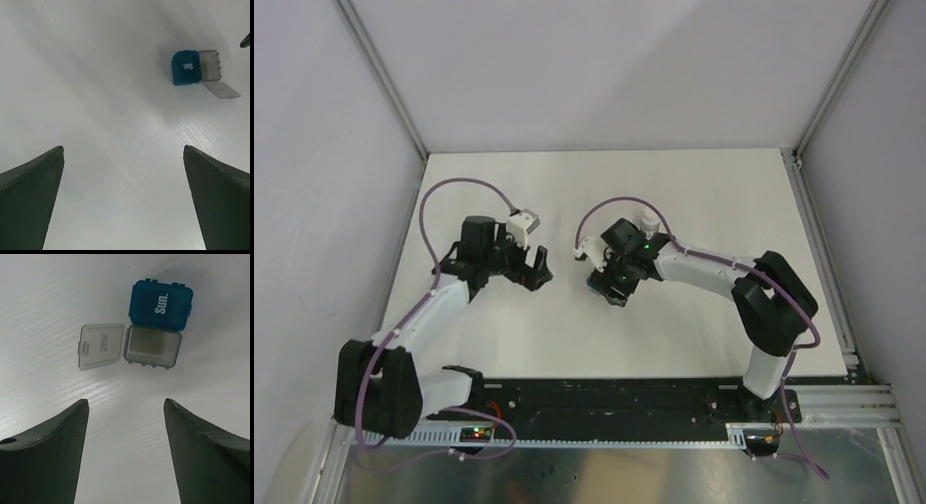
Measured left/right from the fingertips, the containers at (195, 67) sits 8.6 cm right.
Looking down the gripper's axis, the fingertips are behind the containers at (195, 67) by 12.9 cm.
